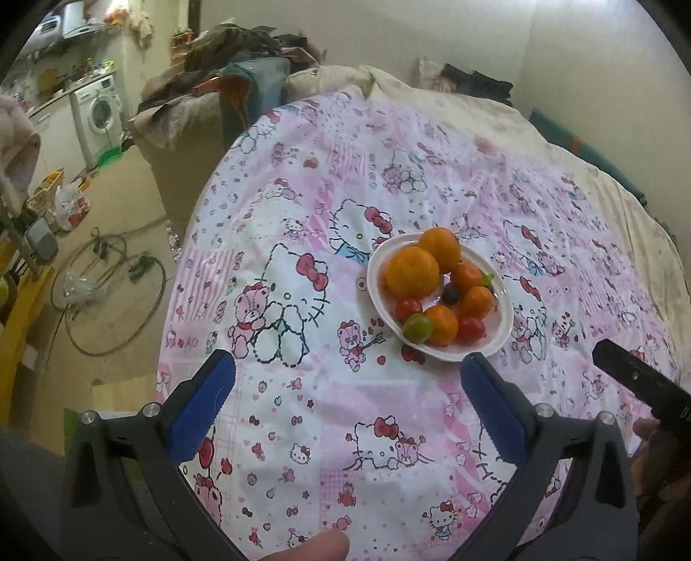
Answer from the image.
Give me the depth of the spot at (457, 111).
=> The spot at (457, 111) is at a depth of 38.9 inches.
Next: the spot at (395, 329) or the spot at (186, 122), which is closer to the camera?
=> Comparing the spot at (395, 329) and the spot at (186, 122), the smaller distance from the camera belongs to the spot at (395, 329).
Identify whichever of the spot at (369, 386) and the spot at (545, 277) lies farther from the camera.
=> Of the spot at (369, 386) and the spot at (545, 277), the one sitting further away is the spot at (545, 277).
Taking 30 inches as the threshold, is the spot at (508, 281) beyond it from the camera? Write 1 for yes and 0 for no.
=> 0
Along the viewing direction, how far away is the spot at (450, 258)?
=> The depth of the spot at (450, 258) is 12.4 inches.
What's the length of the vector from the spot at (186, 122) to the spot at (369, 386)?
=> The spot at (369, 386) lies at a distance from the spot at (186, 122) of about 29.0 inches.
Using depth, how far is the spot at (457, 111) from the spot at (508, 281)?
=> The 3D distance between the spot at (457, 111) and the spot at (508, 281) comes to 41.4 inches.
